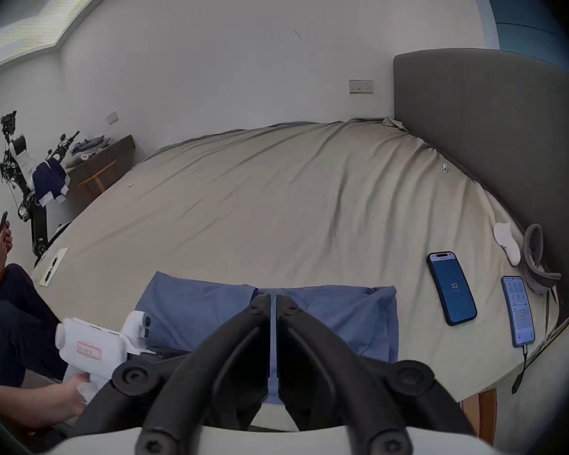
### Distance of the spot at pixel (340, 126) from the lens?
109.5 centimeters

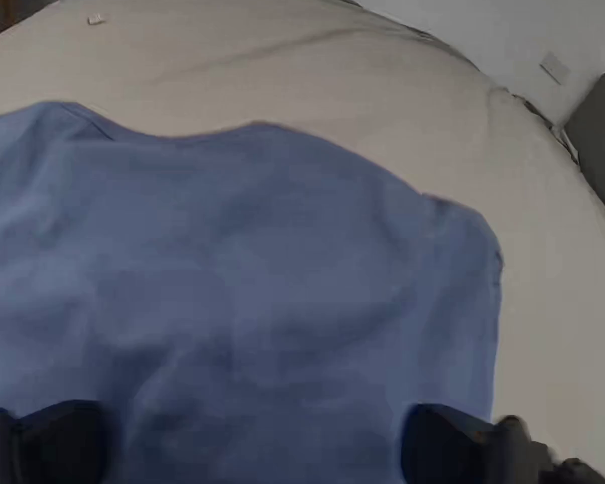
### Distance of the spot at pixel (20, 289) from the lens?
8.4 centimeters

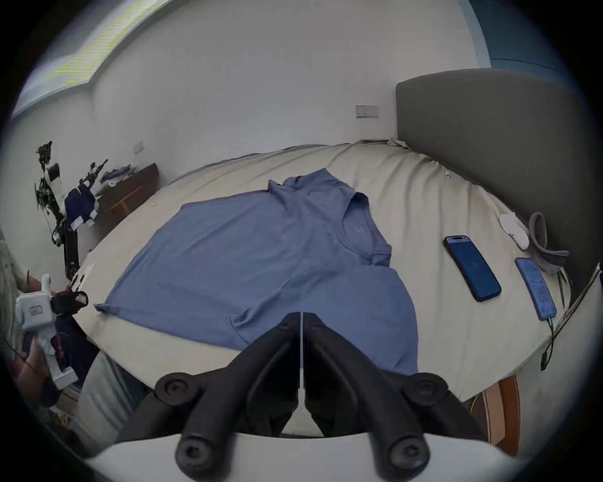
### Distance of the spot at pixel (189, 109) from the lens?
104.3 centimeters

